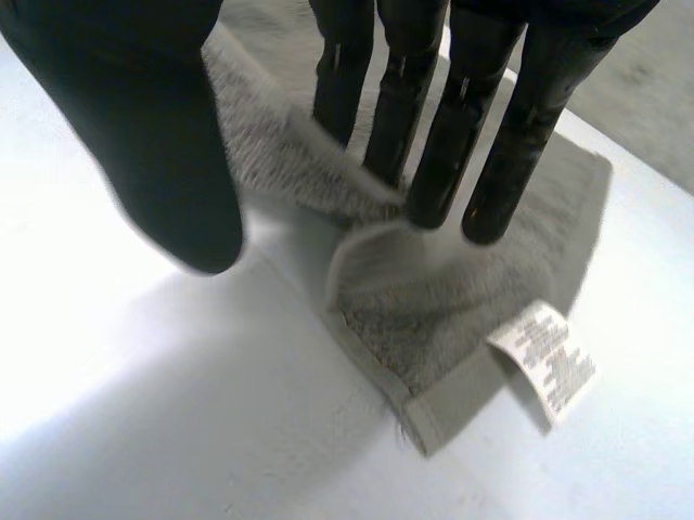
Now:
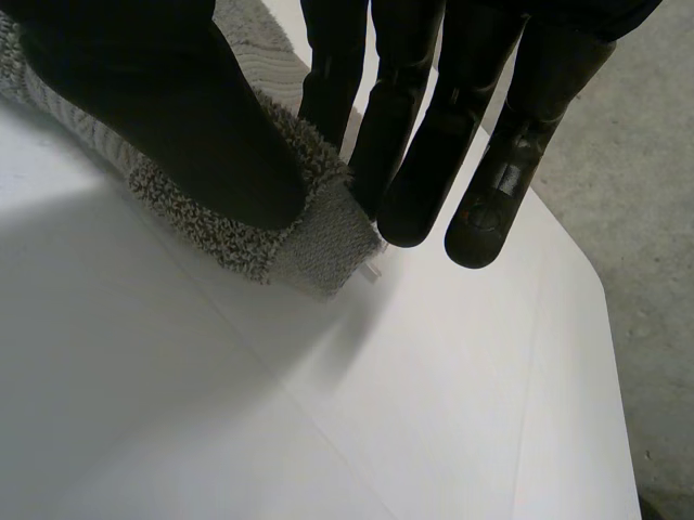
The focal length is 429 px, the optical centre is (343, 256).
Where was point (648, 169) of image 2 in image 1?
out of view
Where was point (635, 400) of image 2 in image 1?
out of view
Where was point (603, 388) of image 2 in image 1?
out of view
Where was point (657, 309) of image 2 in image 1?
out of view
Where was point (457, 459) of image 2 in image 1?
out of view
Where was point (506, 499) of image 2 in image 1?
out of view
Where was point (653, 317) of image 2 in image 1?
out of view
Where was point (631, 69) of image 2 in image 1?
out of view
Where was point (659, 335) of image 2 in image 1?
out of view
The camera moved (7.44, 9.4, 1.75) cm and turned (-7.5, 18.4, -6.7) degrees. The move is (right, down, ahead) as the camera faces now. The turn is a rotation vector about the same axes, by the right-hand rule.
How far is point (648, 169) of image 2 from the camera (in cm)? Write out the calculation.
Match in image 1: out of view, so can't triangulate
Depth by eye ≈ 53.1 cm
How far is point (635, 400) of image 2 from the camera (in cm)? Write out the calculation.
Match in image 1: out of view, so can't triangulate
Depth by eye ≈ 65.6 cm
